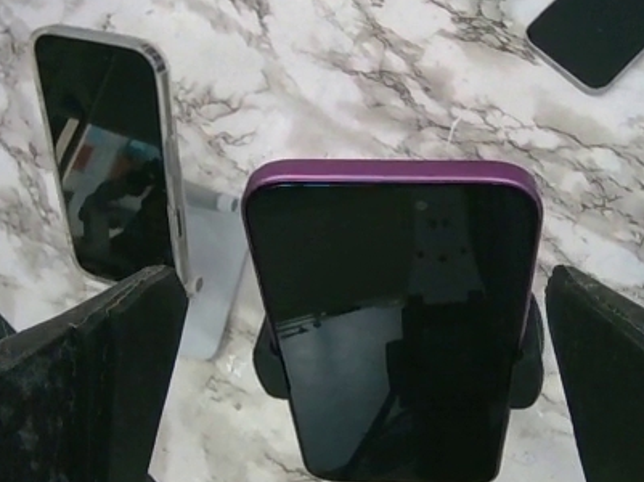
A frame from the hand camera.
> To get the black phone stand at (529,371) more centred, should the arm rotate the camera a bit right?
Yes
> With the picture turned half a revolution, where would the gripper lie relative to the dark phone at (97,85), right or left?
Left
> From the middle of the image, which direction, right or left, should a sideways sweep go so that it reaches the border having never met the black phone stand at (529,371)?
Left
